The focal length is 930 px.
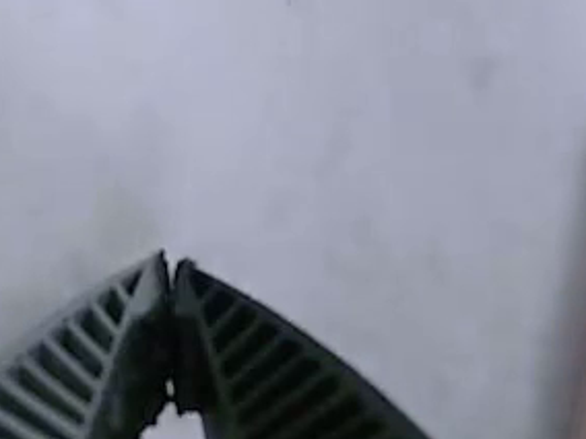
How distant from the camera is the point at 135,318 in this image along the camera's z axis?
4.43 inches

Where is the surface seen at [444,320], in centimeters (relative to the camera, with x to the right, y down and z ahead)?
(2.4, 1.6, 15.0)

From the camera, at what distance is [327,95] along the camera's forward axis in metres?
0.146

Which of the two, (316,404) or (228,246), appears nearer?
(316,404)

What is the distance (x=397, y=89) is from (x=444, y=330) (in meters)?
0.038

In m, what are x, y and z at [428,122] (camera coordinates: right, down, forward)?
(0.021, -0.015, 0.148)

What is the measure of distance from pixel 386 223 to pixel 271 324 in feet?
0.139

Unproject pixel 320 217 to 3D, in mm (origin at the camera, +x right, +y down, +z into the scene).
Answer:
(4, 0, 147)

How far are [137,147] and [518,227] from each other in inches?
2.42

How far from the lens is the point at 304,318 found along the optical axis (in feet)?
0.484

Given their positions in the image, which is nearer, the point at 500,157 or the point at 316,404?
the point at 316,404

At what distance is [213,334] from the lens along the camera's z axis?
11.1cm

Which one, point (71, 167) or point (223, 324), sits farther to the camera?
point (71, 167)

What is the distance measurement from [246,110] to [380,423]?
0.062 m

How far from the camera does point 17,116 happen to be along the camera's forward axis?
0.459 feet

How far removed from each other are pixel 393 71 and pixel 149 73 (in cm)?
3.8

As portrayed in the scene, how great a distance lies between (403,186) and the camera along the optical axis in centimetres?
14.8

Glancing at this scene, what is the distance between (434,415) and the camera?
5.95 inches

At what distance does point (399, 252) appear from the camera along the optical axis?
149mm

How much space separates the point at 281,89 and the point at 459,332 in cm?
4.7

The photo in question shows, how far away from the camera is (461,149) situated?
14.9 centimetres
